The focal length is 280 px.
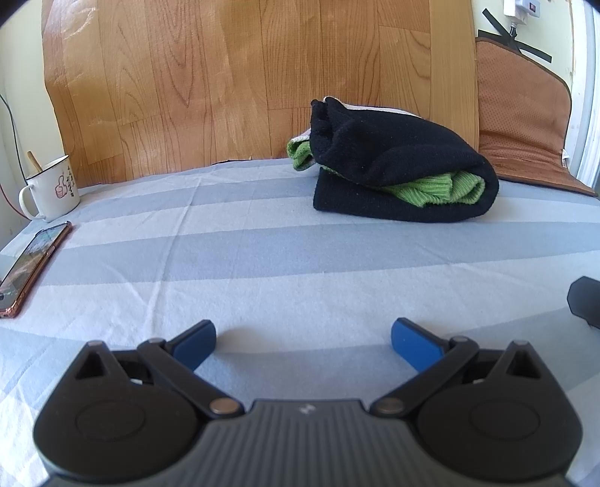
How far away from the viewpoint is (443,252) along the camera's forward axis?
206 millimetres

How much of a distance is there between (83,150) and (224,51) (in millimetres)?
319

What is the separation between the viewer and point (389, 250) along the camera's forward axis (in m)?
0.211

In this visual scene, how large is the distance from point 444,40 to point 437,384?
502mm

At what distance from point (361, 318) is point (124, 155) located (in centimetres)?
47.5

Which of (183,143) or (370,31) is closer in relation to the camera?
(370,31)

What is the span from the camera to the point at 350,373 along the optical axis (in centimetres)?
13.4

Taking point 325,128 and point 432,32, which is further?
point 432,32

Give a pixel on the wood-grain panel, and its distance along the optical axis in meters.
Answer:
(244, 75), 0.349 meters

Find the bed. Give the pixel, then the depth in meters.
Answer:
(263, 262), 0.205 meters

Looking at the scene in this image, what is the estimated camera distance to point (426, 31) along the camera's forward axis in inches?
12.15

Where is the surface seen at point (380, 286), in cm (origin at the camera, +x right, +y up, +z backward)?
(4.8, -2.0, -18.2)

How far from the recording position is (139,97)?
33.9 centimetres

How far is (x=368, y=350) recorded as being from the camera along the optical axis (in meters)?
0.144

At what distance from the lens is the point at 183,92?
1.150ft

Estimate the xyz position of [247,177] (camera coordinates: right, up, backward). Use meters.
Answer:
(-0.078, 0.102, -0.343)

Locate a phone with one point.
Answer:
(32,264)

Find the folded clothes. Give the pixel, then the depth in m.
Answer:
(401, 165), 0.222 m

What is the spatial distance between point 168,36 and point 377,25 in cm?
32.3

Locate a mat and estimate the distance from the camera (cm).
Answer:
(521, 124), 38.1 cm

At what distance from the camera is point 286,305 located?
17.3 cm

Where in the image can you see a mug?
[51, 187]

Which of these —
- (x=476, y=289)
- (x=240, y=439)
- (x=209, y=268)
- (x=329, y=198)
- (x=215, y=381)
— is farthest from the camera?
(x=329, y=198)
